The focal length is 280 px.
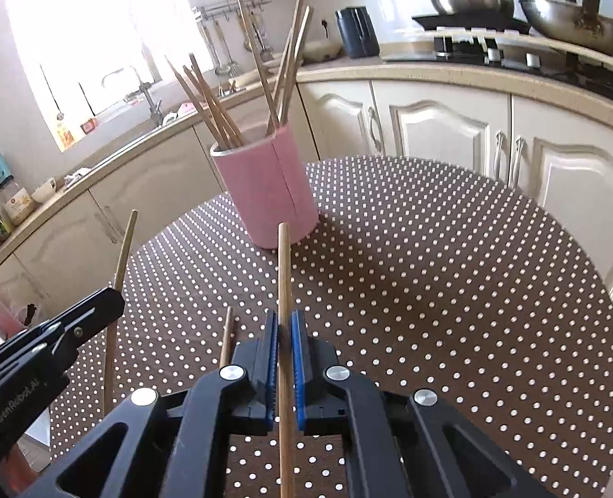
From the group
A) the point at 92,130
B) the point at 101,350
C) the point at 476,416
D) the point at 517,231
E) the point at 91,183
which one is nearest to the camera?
the point at 476,416

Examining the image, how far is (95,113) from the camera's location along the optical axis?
1.08m

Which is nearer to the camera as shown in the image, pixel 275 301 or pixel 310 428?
pixel 310 428

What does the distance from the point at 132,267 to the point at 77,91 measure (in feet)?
4.75

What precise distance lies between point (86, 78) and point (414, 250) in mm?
1731

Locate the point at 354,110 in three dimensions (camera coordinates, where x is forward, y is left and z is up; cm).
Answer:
(82.9, -16.0, 44.5)

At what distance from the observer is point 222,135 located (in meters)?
0.27

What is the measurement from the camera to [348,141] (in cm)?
96.1

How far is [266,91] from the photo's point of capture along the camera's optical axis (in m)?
0.24

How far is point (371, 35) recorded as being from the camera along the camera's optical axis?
34.35 inches

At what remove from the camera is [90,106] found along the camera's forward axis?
1051mm

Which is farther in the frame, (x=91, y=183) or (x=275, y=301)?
(x=91, y=183)

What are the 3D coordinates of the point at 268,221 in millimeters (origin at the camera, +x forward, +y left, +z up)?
(274, 37, 27)

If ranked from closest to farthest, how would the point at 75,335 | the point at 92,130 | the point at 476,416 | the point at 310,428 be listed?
the point at 310,428, the point at 75,335, the point at 476,416, the point at 92,130

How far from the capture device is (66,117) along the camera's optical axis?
960 mm

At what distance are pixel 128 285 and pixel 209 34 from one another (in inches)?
58.76

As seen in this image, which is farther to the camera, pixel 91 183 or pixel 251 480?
pixel 91 183

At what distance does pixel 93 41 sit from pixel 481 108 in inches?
69.89

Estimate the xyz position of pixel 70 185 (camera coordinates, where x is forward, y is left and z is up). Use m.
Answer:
(0.800, 0.919, 0.253)

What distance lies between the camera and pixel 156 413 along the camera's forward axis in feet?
0.19

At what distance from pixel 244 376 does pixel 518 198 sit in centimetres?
31.8

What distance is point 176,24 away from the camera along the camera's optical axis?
108.2 centimetres

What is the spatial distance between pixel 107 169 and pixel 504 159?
1133mm
